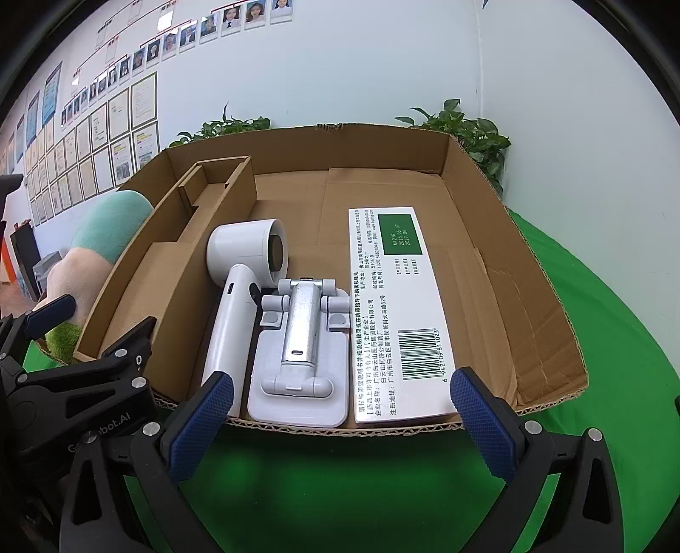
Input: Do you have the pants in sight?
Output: No.
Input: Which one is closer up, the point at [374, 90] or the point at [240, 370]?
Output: The point at [240, 370].
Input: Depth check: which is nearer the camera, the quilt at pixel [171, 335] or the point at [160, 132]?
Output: Not visible.
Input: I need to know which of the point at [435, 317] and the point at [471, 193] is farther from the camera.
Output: The point at [471, 193].
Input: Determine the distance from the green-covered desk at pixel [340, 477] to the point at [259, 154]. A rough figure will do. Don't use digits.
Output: Forty centimetres.
